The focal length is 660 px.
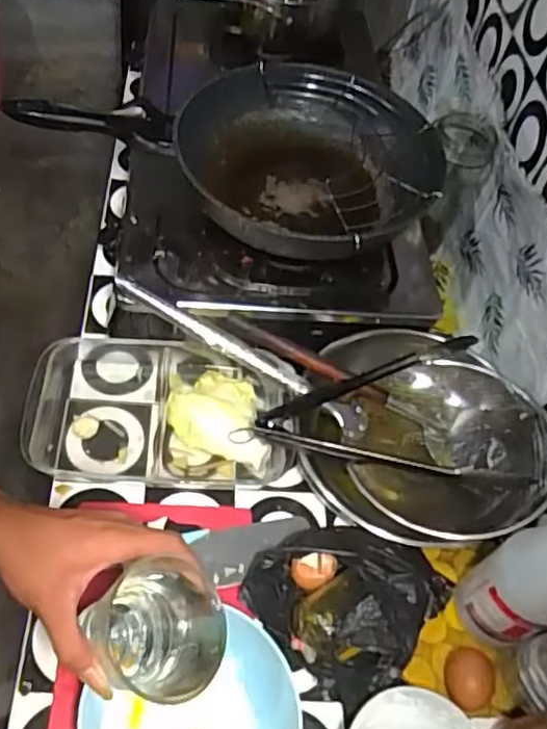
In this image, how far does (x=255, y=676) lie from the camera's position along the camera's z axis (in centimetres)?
60.1

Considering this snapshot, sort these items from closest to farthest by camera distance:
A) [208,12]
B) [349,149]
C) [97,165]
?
[349,149] < [208,12] < [97,165]

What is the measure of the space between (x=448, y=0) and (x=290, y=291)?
0.578 metres

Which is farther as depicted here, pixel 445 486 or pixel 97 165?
pixel 97 165

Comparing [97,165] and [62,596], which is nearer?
[62,596]

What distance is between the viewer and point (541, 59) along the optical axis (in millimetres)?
751

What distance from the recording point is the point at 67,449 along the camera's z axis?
2.404ft

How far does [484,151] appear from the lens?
0.834 m

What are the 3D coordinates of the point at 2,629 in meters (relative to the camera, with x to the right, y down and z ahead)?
(-0.561, 0.537, 1.375)

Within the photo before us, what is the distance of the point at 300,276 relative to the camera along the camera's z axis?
0.779 m

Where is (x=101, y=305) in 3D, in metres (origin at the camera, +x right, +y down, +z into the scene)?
(-0.230, -0.081, 0.856)

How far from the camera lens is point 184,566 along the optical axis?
1.662 feet

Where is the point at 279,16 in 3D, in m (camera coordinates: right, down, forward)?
(0.007, -0.506, 0.915)

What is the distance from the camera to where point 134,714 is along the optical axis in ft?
1.924

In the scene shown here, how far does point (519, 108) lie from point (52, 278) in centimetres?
137.7

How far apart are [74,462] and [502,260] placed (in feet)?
1.830

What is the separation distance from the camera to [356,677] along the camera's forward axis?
0.619m

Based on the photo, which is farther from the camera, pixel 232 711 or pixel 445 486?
pixel 445 486

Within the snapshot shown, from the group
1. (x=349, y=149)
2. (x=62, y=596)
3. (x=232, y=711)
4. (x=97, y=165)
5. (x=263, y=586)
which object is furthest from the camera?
(x=97, y=165)

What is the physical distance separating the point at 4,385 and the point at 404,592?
4.390 feet

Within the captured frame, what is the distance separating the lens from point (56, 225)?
1.931 metres

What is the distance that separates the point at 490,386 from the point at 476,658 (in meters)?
0.268

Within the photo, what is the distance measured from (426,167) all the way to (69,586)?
2.047ft
